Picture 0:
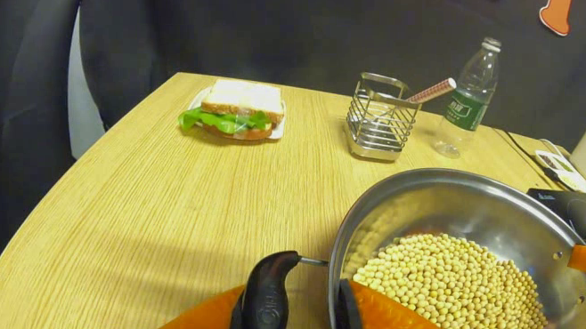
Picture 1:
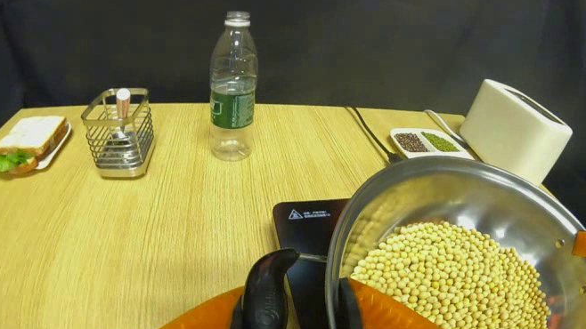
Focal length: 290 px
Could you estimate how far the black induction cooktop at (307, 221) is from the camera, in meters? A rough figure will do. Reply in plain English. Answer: Estimated at 0.26 metres.
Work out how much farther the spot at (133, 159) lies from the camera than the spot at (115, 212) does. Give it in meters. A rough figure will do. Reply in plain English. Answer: It's 0.05 metres deeper.
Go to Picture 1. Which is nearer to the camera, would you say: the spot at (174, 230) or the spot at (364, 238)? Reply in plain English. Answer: It's the spot at (364, 238).
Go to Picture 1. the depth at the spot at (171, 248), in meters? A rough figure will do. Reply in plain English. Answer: Looks like 0.27 metres.
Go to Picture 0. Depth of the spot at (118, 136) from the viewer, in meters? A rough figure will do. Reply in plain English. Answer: 0.31 metres.
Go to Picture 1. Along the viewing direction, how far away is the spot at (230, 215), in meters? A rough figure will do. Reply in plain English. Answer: 0.32 metres from the camera.
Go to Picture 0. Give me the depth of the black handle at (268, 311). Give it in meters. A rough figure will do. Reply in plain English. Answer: The black handle at (268, 311) sits about 0.11 metres away.
